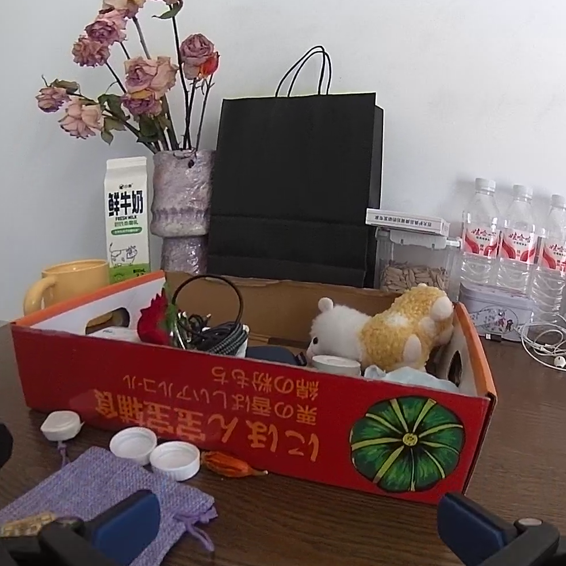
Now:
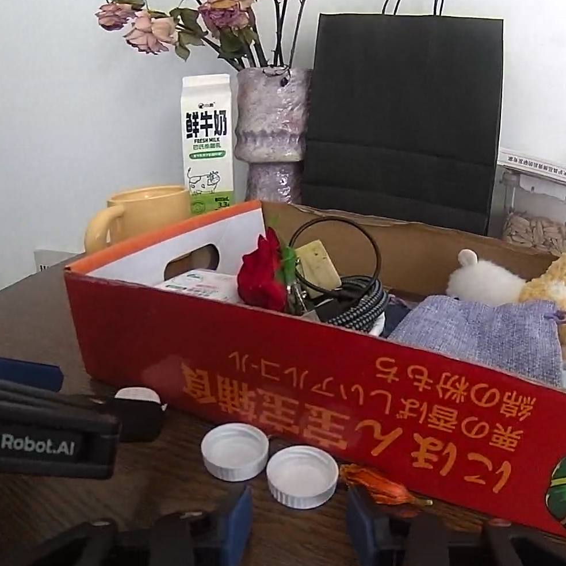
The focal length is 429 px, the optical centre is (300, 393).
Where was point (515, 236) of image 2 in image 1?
[390, 285]
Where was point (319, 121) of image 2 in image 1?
[221, 198]
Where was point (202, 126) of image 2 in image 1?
[122, 205]
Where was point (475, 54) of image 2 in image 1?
[351, 127]
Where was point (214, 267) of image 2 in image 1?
[125, 326]
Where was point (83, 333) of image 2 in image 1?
[24, 373]
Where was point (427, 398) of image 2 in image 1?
[247, 392]
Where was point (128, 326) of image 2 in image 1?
[57, 363]
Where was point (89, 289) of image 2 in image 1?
[30, 337]
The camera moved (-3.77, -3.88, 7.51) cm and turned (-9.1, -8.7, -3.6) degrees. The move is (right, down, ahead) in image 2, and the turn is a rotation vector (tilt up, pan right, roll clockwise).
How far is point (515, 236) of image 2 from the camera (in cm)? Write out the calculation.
In image 1: (390, 285)
Lens distortion: too large to triangulate
Estimated depth ≈ 44.6 cm
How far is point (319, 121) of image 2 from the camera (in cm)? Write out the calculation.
In image 1: (221, 198)
Lens distortion: too large to triangulate
Estimated depth ≈ 49.0 cm
